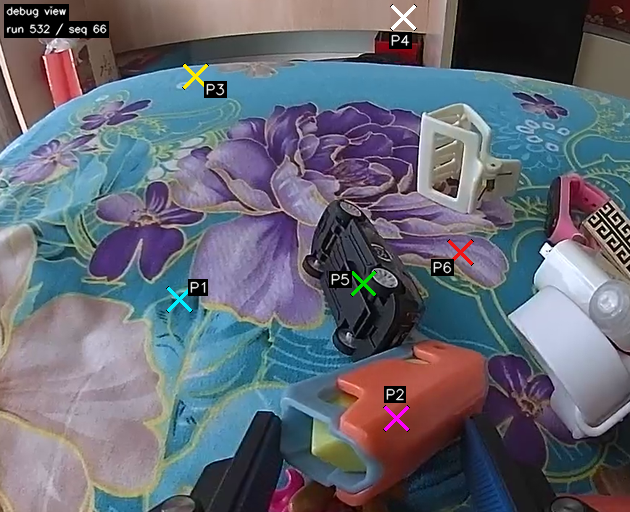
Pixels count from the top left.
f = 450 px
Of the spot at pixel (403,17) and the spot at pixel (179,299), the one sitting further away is the spot at pixel (403,17).
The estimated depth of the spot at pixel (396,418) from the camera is 0.098m.
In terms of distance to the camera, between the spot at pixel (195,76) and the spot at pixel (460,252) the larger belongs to the spot at pixel (195,76).
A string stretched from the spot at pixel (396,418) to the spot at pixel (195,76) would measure 0.393m.
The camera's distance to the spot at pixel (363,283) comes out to 0.155m.
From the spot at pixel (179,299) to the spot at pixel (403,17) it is 1.319m.
